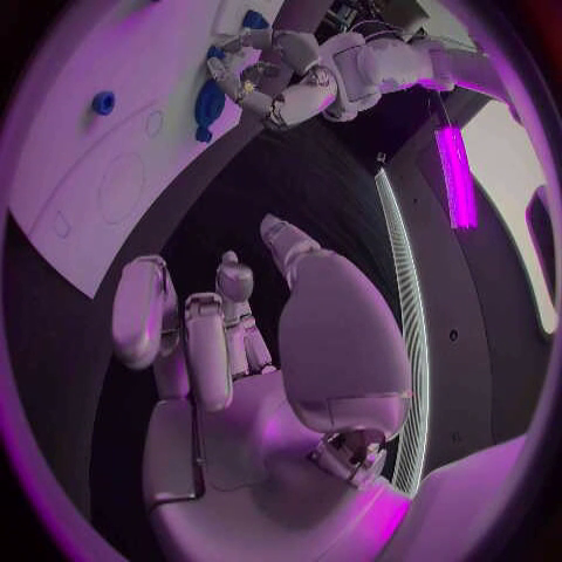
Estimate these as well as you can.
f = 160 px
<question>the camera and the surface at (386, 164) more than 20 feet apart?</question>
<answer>No.</answer>
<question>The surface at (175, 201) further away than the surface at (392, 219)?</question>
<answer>No.</answer>
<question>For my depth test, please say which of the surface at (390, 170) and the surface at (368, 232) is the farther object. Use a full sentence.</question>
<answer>Of the pair the surface at (390, 170) and the surface at (368, 232), the one farther out is the surface at (390, 170).</answer>
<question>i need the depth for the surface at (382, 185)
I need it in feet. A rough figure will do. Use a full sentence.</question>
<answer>The camera is separated from the surface at (382, 185) by 7 feet.</answer>
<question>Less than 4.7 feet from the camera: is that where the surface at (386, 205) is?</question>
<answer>No.</answer>
